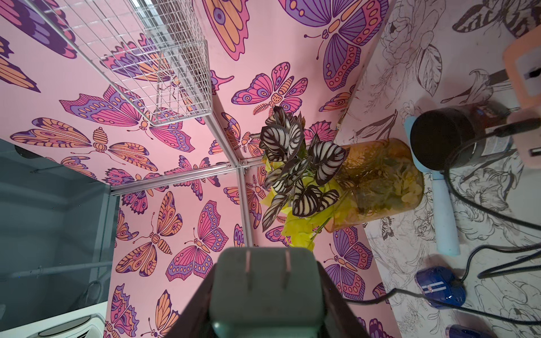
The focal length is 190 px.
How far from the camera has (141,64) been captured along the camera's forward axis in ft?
1.266

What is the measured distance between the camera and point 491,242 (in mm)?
242

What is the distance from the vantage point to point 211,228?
75.4 centimetres

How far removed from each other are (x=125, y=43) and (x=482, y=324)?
2.338 ft

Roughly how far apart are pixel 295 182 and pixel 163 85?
0.382 m

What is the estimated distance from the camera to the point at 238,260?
0.073 meters

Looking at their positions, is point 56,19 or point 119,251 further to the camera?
point 119,251

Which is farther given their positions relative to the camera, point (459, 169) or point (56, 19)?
point (56, 19)

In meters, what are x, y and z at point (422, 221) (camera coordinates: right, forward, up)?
(0.291, 0.352, -0.097)

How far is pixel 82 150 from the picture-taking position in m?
0.591

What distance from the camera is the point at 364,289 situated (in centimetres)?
62.7

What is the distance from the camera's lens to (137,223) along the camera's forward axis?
794 millimetres

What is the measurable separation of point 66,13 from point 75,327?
2.359m

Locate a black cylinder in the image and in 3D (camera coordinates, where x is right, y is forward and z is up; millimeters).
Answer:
(438, 140), at (203, 222, 28)

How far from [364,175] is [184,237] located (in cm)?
69.0

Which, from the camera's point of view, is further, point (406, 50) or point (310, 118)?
point (310, 118)

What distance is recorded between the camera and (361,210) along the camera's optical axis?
344 mm

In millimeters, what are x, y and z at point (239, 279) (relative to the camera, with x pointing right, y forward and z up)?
(-9, 69, -38)
